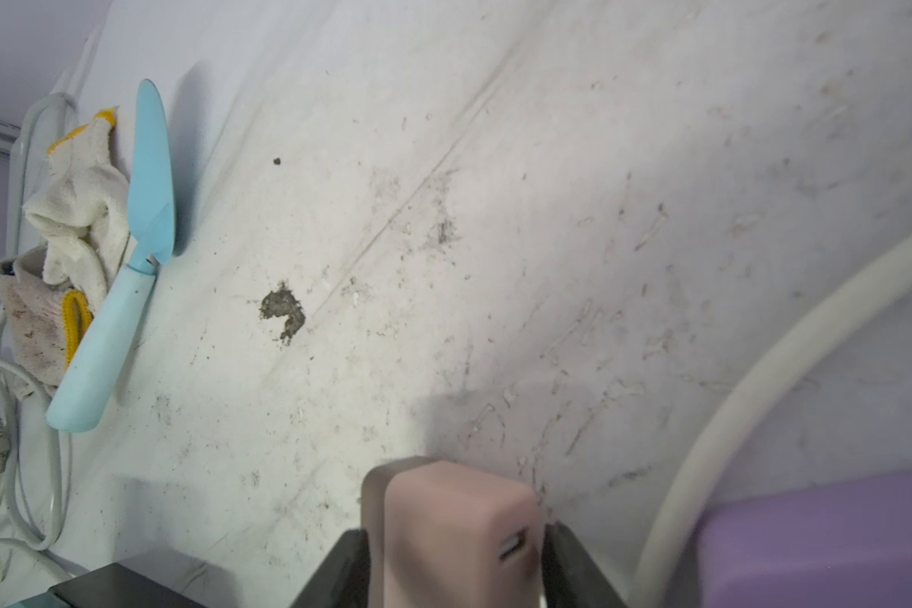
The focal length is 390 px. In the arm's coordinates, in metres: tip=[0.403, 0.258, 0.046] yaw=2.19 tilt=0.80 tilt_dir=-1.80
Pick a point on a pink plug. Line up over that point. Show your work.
Pink plug: pixel (462, 506)
Where the gripper would land: (447, 547)
Gap right in the image ≈ 0.009 m
Gap up in the image ≈ 0.012 m
Image right, in the arm's axes = (cos(yaw), sin(yaw)) = (cos(2.19), sin(2.19)) = (-0.580, 0.814)
Image up, in the arm's axes = (-sin(yaw), cos(yaw)) = (-0.814, -0.580)
Move = gap right × image right + gap up × image up = 0.009 × (-0.580, 0.814) + 0.012 × (-0.814, -0.580) = (-0.015, 0.000) m
New position = tip + move = (0.403, 0.258) + (-0.015, 0.000) = (0.388, 0.258) m
Distance to move = √((-0.015)² + 0.000²) = 0.015 m
Lined up already (within 0.02 m)? 0.015 < 0.02, so yes
